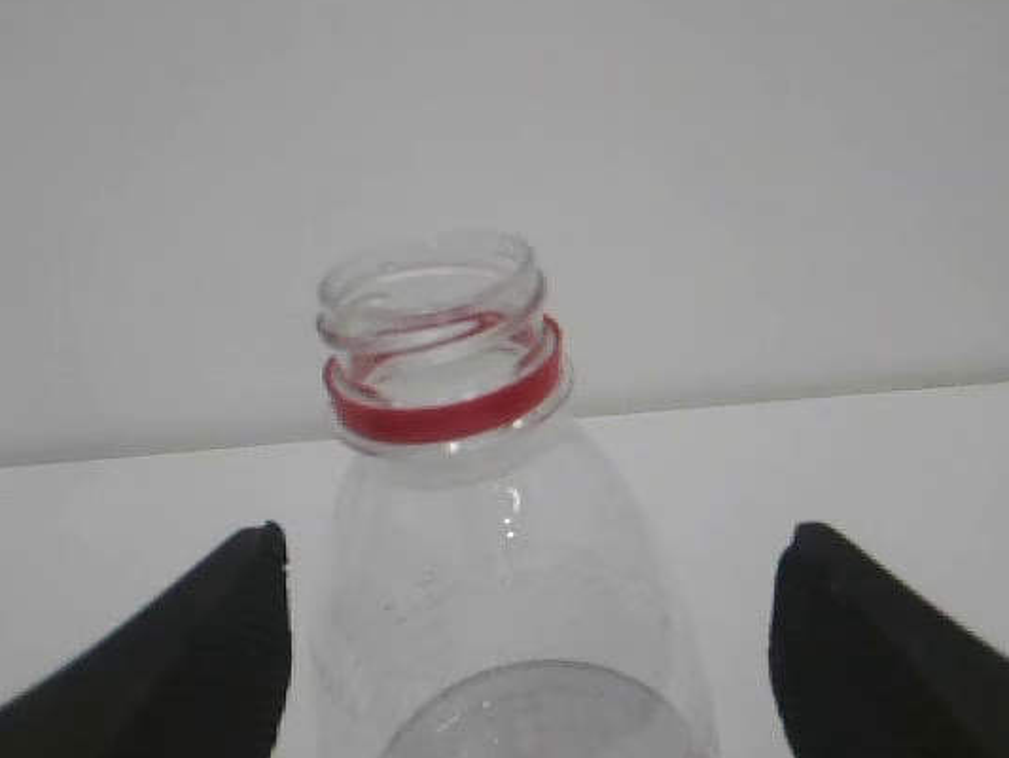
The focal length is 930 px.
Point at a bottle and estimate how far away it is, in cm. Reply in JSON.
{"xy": [493, 571], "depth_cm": 39.8}
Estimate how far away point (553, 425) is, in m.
0.50
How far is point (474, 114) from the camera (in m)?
0.44
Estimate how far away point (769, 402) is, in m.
0.49
